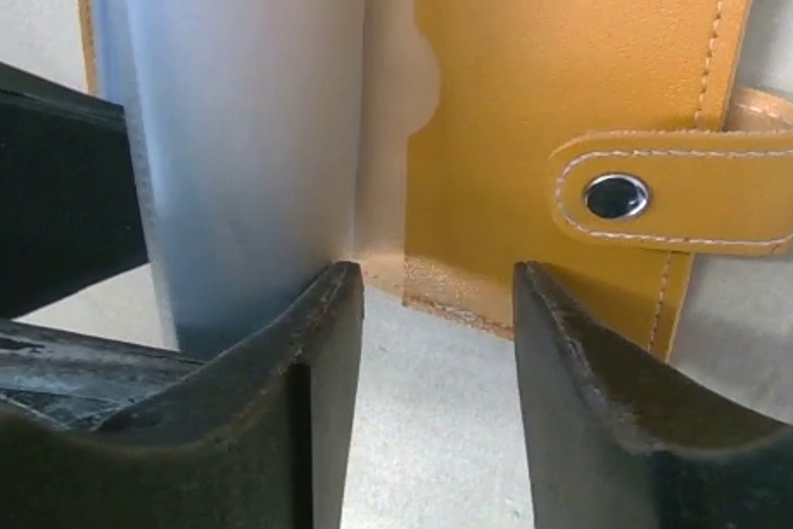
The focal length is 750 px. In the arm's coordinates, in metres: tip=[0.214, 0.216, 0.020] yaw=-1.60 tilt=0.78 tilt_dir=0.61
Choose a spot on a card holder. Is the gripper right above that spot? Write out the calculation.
Card holder: at (570, 149)
Where the gripper would land: (455, 266)
Gap right in the image ≈ 0.029 m
Gap up in the image ≈ 0.031 m
Image right, in the arm's axes = (cos(yaw), sin(yaw)) = (cos(-1.60), sin(-1.60)) = (-0.029, -1.000)
Image up, in the arm's axes = (-sin(yaw), cos(yaw)) = (1.000, -0.029)
Move = gap right · image right + gap up · image up = 0.029 · (-0.029, -1.000) + 0.031 · (1.000, -0.029) = (0.030, -0.030) m
Goal = tip + move = (0.214, 0.216) + (0.030, -0.030) = (0.244, 0.186) m
Distance to move = √(0.030² + (-0.030)²) = 0.042 m
Lined up (within 0.02 m)? 0.042 ≥ 0.02, so no
